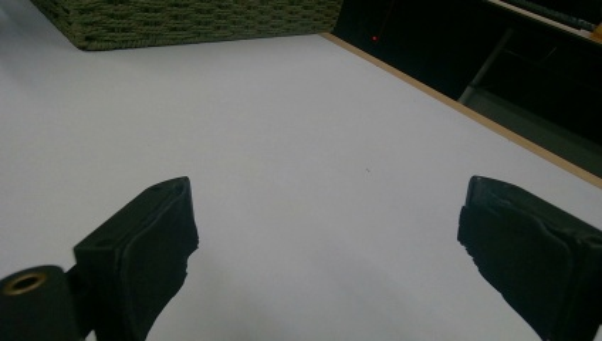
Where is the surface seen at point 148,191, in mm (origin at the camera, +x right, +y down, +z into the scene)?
(-41, 6, 82)

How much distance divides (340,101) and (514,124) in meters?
1.54

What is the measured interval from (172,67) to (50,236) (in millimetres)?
196

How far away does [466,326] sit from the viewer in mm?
168

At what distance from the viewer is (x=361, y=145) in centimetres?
27.7

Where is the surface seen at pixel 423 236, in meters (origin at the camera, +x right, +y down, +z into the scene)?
(0.085, 0.046, 0.212)

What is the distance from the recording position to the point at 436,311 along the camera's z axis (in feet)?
0.56

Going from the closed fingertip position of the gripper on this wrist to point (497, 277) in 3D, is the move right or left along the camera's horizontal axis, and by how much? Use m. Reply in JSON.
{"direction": "right", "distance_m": 0.042}

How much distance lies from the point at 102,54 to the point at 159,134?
125 millimetres

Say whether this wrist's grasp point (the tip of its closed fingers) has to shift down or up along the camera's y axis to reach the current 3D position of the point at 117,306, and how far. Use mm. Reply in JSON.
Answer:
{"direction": "down", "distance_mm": 19}

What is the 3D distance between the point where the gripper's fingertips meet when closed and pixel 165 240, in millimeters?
57

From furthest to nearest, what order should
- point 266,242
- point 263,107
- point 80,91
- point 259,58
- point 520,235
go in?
point 259,58, point 263,107, point 80,91, point 266,242, point 520,235

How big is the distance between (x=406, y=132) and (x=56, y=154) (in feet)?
0.95

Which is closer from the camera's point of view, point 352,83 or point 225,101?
point 225,101

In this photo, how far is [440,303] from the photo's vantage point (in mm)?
176

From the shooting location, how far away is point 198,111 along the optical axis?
25.1cm

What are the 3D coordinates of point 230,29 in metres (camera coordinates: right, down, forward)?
(-0.083, -0.168, 0.366)

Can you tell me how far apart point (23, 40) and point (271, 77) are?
21.5 centimetres

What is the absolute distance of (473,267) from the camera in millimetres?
203

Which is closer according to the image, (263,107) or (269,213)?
(269,213)

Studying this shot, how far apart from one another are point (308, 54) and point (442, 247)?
30.5cm

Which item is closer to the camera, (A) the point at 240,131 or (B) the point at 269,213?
(B) the point at 269,213

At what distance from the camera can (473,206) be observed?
3.45 inches

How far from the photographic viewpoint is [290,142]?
0.827 ft

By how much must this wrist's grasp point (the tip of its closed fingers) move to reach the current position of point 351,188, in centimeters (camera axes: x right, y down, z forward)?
(2.9, 0.7, 11.8)

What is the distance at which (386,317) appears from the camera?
0.16m

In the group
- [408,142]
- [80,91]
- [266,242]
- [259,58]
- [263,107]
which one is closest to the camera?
[266,242]
